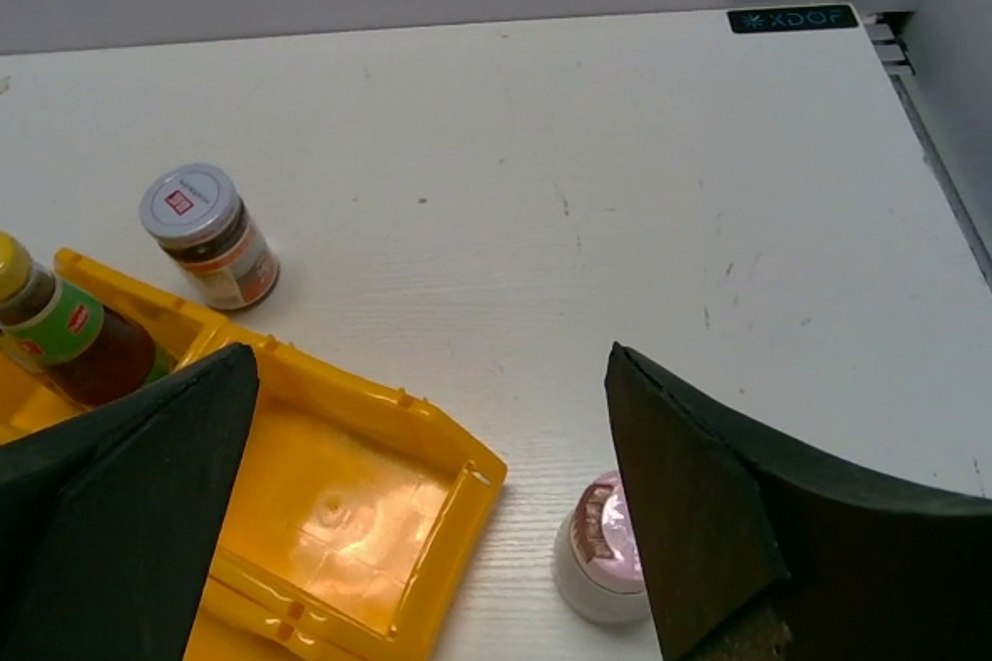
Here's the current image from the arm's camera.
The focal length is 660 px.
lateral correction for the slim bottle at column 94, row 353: Left: 0.18 m.
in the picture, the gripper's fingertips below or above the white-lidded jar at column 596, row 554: Above.
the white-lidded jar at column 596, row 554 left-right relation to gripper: Right.
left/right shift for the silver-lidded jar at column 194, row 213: Left: 0.16 m.
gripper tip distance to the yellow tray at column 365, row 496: 0.28 m.
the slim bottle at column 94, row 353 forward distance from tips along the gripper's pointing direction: 0.10 m.
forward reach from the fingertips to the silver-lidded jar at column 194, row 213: 0.21 m.
